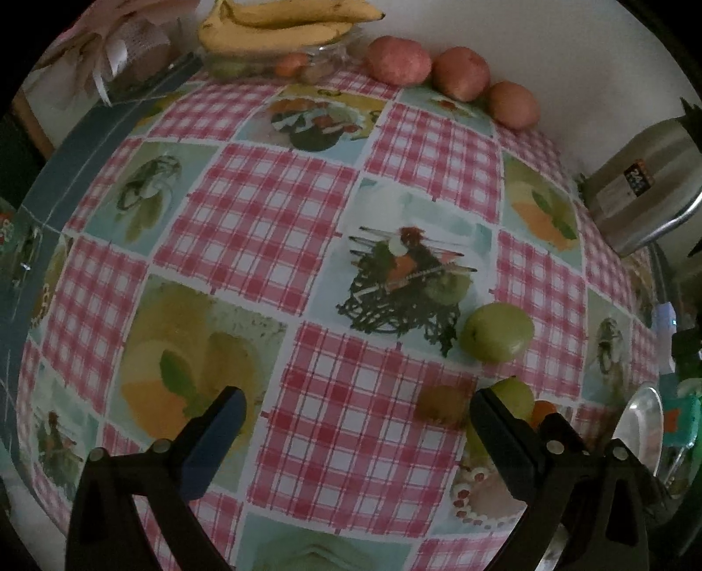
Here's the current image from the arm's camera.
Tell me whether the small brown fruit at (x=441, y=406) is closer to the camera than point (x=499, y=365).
yes

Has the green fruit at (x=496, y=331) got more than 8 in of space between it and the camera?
no

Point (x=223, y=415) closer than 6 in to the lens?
yes

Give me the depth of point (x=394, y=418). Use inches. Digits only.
6.1

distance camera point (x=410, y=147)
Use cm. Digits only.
20.8

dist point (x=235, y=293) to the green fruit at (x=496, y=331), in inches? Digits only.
6.3

